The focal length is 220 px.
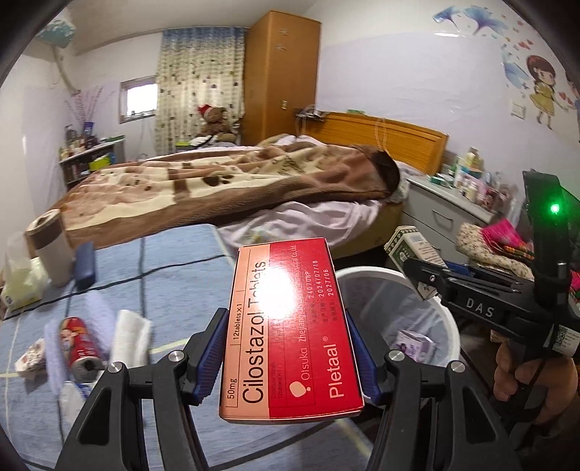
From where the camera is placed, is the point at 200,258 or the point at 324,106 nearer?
the point at 200,258

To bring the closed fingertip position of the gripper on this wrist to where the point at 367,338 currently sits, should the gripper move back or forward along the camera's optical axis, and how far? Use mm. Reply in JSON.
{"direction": "back", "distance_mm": 44}

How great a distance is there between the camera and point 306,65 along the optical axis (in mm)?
1586

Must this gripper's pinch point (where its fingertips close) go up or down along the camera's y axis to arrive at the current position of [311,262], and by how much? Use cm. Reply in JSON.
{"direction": "up", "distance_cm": 3.0}

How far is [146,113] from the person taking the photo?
178.2cm

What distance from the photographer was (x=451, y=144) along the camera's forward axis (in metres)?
0.907

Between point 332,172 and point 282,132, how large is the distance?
1351 millimetres

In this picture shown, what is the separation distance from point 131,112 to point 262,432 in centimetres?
295.3

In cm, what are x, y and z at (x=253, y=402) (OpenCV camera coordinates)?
(-1.4, 6.0, 7.5)

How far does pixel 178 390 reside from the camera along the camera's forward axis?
5.7 cm

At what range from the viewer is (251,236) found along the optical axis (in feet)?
1.976

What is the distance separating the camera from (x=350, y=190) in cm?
80.4

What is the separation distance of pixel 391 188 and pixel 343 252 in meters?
0.339

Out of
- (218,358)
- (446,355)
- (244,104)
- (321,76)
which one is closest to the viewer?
(218,358)

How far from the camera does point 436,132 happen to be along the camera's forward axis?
894 mm

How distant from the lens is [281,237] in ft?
2.106

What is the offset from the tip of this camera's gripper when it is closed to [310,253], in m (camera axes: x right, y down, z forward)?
(0.014, -0.035, 0.005)

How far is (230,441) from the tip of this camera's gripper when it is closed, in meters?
0.150

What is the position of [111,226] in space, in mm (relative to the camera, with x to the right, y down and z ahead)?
(-552, -86, 534)

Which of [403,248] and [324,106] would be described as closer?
[403,248]

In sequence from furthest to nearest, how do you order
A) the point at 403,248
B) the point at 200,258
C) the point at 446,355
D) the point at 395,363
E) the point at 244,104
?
the point at 244,104, the point at 200,258, the point at 446,355, the point at 403,248, the point at 395,363

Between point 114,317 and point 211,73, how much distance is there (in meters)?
2.761

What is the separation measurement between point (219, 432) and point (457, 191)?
1090 mm

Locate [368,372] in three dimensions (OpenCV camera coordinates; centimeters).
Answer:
(3.1, 4.6, 7.3)

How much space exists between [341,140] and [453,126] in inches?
35.57

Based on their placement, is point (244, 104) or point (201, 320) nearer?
point (201, 320)

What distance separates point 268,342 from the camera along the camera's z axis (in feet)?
0.315
